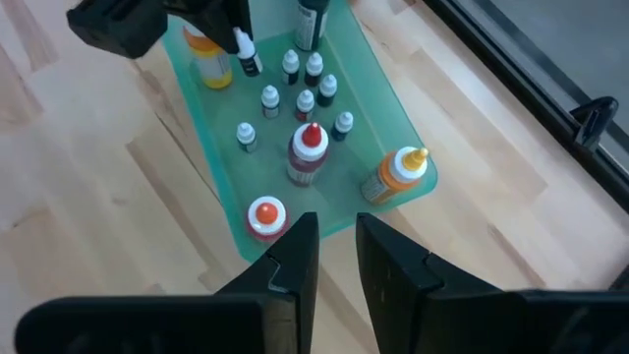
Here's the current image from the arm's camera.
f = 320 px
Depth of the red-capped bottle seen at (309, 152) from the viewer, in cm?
The red-capped bottle seen at (309, 152) sits about 24.6 centimeters away.
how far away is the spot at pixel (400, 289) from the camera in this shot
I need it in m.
That's 0.073 meters.
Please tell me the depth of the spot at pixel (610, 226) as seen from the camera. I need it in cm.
I'd say 36.1 centimeters.
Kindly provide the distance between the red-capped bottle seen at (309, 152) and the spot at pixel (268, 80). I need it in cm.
Just about 15.9 centimeters.
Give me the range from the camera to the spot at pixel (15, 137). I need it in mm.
Its depth is about 321 millimeters.
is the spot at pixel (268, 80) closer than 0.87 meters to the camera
Yes.
